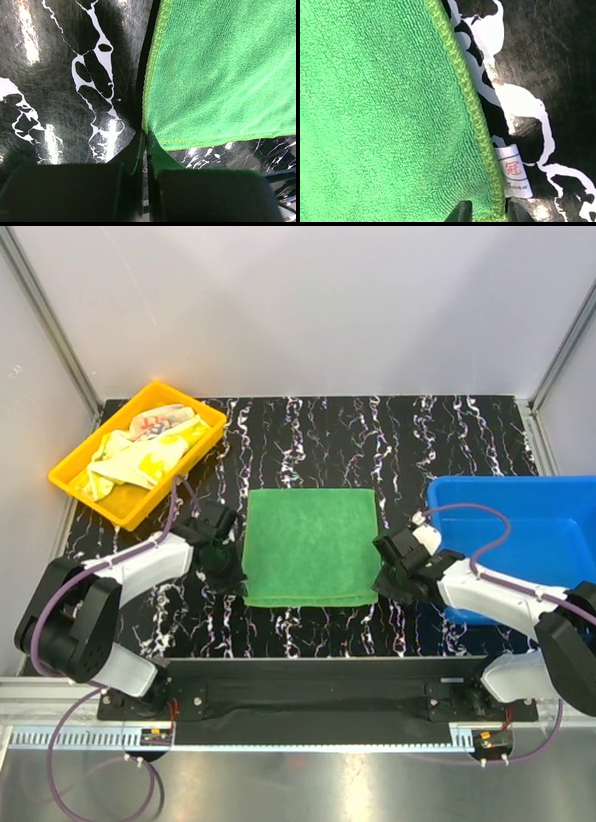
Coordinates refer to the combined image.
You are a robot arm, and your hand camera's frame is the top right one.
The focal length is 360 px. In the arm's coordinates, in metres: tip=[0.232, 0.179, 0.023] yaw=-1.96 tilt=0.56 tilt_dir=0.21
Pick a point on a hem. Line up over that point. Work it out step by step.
Hem: at (498, 187)
Where the gripper would land: (495, 201)
Offset right in the picture ≈ 0.001 m
Offset up in the picture ≈ 0.007 m
Picture right, in the arm's axes = (cos(yaw), sin(yaw)) = (cos(-1.96), sin(-1.96)) = (-0.379, -0.925)
Picture up, in the arm's axes = (-sin(yaw), cos(yaw)) = (0.925, -0.379)
Move = offset right · picture right + offset up · picture up = 0.001 · (-0.379, -0.925) + 0.007 · (0.925, -0.379) = (0.006, -0.004) m
New position = tip + move = (0.232, 0.179) + (0.006, -0.004) = (0.238, 0.175) m
Distance to move = √(0.006² + (-0.004)²) = 0.007 m
Lined up before the move (within 0.02 m)? 0.007 < 0.02, so yes
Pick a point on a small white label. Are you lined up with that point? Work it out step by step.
Small white label: at (515, 170)
Where the gripper would land: (495, 201)
Offset right in the picture ≈ 0.007 m
Offset up in the picture ≈ 0.014 m
Picture right, in the arm's axes = (cos(yaw), sin(yaw)) = (cos(-1.96), sin(-1.96)) = (-0.379, -0.925)
Picture up, in the arm's axes = (-sin(yaw), cos(yaw)) = (0.925, -0.379)
Move = offset right · picture right + offset up · picture up = 0.007 · (-0.379, -0.925) + 0.014 · (0.925, -0.379) = (0.010, -0.012) m
New position = tip + move = (0.232, 0.179) + (0.010, -0.012) = (0.242, 0.167) m
Distance to move = √(0.010² + (-0.012)²) = 0.016 m
Lined up (within 0.02 m)? 0.016 < 0.02, so yes
